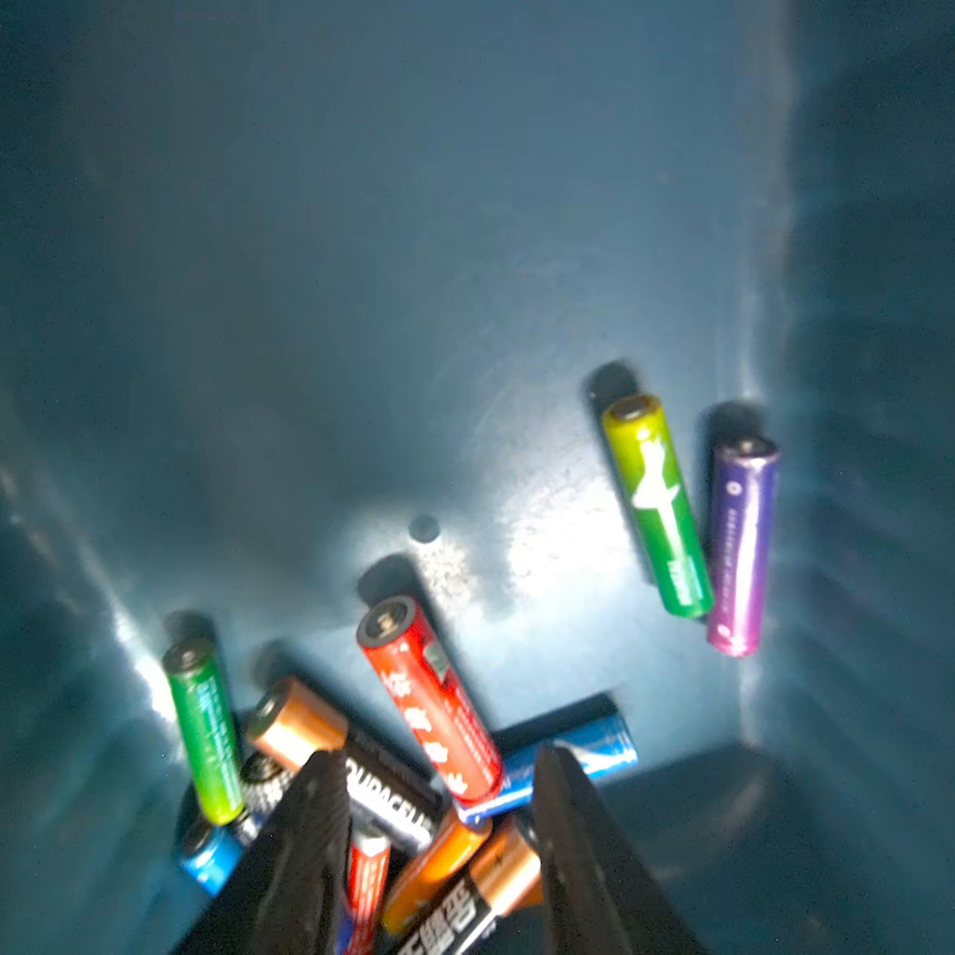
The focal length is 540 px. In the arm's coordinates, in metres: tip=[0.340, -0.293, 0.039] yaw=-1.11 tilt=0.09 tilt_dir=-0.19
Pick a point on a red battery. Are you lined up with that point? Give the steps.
Red battery: pixel (398, 638)
Where the gripper would land: (444, 710)
Gap right in the image ≈ -0.009 m
Gap up in the image ≈ 0.017 m
Image right, in the arm's axes = (cos(yaw), sin(yaw)) = (cos(-1.11), sin(-1.11)) = (0.445, -0.896)
Image up, in the arm's axes = (-sin(yaw), cos(yaw)) = (0.896, 0.445)
Move = gap right × image right + gap up × image up = -0.009 × (0.445, -0.896) + 0.017 × (0.896, 0.445) = (0.011, 0.016) m
Goal = tip + move = (0.340, -0.293) + (0.011, 0.016) = (0.351, -0.277) m
Length of the move = √(0.011² + 0.016²) = 0.019 m
Lined up (within 0.02 m)? 0.019 < 0.02, so yes
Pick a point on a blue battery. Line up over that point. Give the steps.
Blue battery: pixel (599, 741)
Where the gripper would land: (444, 710)
Gap right in the image ≈ 0.036 m
Gap up in the image ≈ -0.018 m
Image right, in the arm's axes = (cos(yaw), sin(yaw)) = (cos(-1.11), sin(-1.11)) = (0.445, -0.896)
Image up, in the arm's axes = (-sin(yaw), cos(yaw)) = (0.896, 0.445)
Move = gap right × image right + gap up × image up = 0.036 × (0.445, -0.896) + (-0.018) × (0.896, 0.445) = (0.000, -0.040) m
Goal = tip + move = (0.340, -0.293) + (0.000, -0.040) = (0.340, -0.333) m
Length of the move = √(0.000² + (-0.040)²) = 0.040 m
Lined up before moving (within 0.02 m)? 0.040 ≥ 0.02, so no
